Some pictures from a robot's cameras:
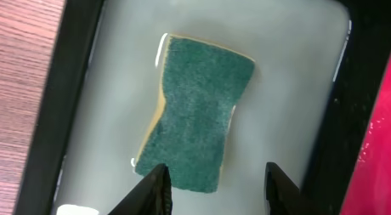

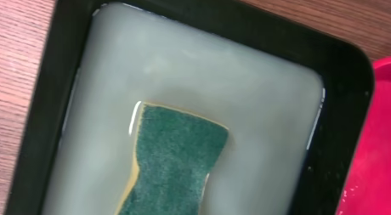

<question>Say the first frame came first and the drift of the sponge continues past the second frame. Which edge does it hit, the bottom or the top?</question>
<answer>the bottom</answer>
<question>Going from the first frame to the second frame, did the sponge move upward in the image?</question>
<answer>no</answer>
